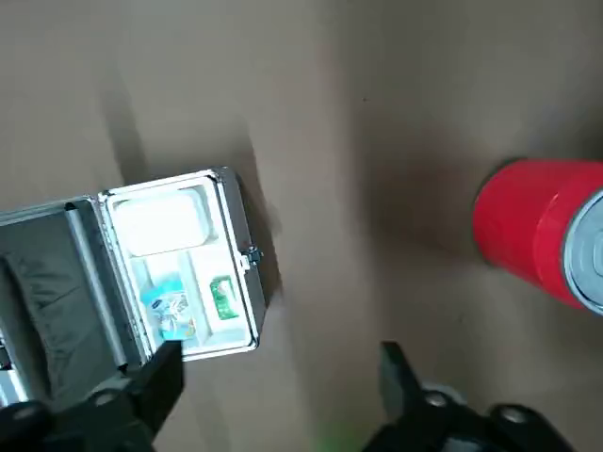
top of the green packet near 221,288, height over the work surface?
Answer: Measured up from the work surface, the highest point of the green packet near 221,288 is at 3.9 inches.
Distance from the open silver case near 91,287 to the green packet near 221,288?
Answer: In the real scene, the green packet near 221,288 and the open silver case near 91,287 are separated by 6.5 inches, point to point.
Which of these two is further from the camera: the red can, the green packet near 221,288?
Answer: Of the red can and the green packet near 221,288, the one sitting further away is the green packet.
